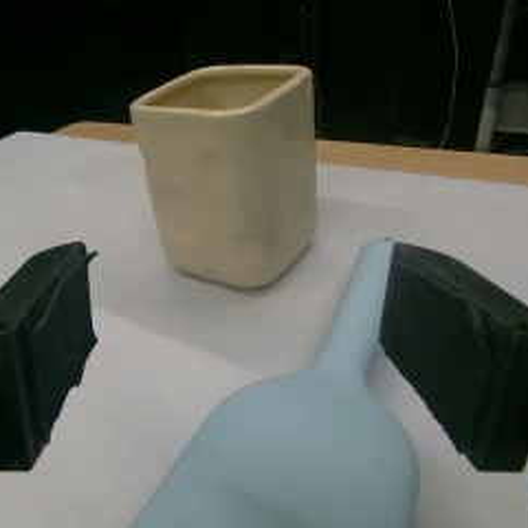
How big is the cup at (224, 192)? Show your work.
Physical span ≈ 13.0 cm
Edges: (220, 66), (228, 284)
Apparent span = √((228 - 220)² + (284 - 66)²) = 218 px
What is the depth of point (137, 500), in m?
0.184
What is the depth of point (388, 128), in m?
1.628
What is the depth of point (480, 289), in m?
0.082
